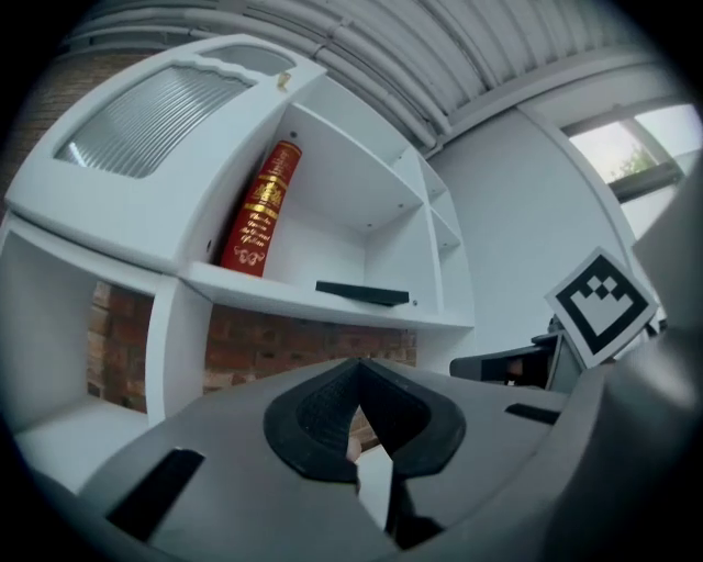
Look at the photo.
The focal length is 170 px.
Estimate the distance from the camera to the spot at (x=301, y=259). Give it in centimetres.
42 centimeters
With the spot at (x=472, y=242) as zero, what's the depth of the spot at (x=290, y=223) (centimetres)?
-35 centimeters
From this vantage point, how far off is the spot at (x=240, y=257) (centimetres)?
17 centimeters
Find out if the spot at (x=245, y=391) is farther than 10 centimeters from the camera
nope
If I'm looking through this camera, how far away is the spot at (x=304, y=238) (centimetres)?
43 centimeters
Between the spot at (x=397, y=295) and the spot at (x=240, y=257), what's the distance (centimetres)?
19 centimeters
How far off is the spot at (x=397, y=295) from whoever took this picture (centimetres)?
19 centimeters
